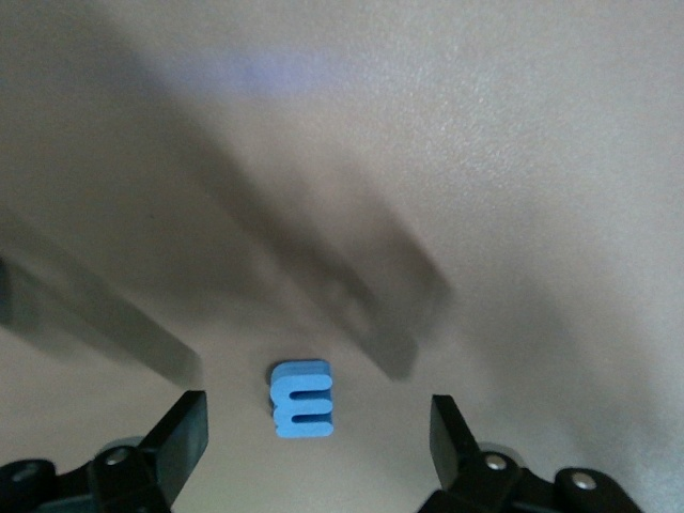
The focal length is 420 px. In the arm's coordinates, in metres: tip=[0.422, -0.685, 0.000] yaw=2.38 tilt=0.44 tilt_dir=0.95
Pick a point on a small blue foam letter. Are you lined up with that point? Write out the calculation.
Small blue foam letter: at (300, 384)
Spot straight below the gripper: (319, 412)
Offset right in the image: about -0.007 m
Offset up in the image: about 0.016 m
Image right, in the arm's axes = (cos(yaw), sin(yaw)) = (cos(2.38), sin(2.38)) = (-0.724, 0.690)
Image up, in the arm's axes = (-sin(yaw), cos(yaw)) = (-0.690, -0.724)
Move = offset right * image right + offset up * image up = -0.007 * (-0.724, 0.690) + 0.016 * (-0.690, -0.724) = (-0.006, -0.016) m
New position = tip + move = (0.422, -0.685) + (-0.006, -0.016) = (0.416, -0.701) m
Length of the move = sqrt((-0.006)^2 + (-0.016)^2) = 0.017 m
Lined up (within 0.02 m)? 0.017 < 0.02, so yes
